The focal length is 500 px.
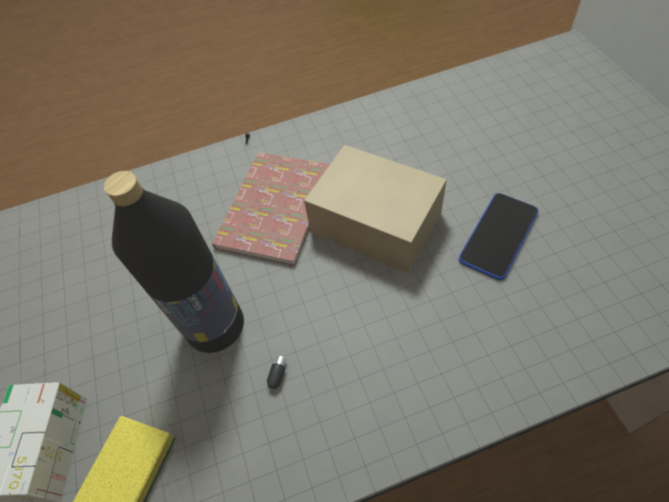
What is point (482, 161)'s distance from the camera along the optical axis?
2.791ft

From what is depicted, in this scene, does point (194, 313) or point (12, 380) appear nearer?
point (194, 313)

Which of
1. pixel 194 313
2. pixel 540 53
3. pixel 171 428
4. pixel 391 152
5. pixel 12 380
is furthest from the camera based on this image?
pixel 540 53

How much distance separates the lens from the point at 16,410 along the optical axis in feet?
1.98

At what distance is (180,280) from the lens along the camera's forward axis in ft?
1.77

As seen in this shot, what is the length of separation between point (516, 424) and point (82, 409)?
56.5 cm

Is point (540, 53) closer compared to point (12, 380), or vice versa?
point (12, 380)

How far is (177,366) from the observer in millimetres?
690

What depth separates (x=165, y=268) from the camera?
0.52 metres

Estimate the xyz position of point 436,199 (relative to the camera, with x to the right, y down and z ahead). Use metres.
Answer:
(0.147, -0.074, 0.714)

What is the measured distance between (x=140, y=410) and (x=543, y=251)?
0.61 m

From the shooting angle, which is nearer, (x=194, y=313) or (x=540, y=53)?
(x=194, y=313)

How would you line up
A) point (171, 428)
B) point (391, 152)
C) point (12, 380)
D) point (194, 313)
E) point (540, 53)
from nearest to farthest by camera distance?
point (194, 313) → point (171, 428) → point (12, 380) → point (391, 152) → point (540, 53)

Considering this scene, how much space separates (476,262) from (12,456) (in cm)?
64.2

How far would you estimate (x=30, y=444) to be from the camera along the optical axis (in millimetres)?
578

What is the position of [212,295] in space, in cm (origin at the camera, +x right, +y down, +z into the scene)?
(-14.8, 5.4, 60.1)

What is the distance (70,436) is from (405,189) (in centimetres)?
55.7

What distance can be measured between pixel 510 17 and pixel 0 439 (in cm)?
258.8

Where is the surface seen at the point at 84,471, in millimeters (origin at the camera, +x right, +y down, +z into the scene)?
(-314, 277, 623)

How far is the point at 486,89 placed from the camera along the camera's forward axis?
95.1cm

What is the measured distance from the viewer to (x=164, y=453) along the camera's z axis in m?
0.61

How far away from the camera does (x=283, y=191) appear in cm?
83.2

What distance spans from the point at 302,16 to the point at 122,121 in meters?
1.06
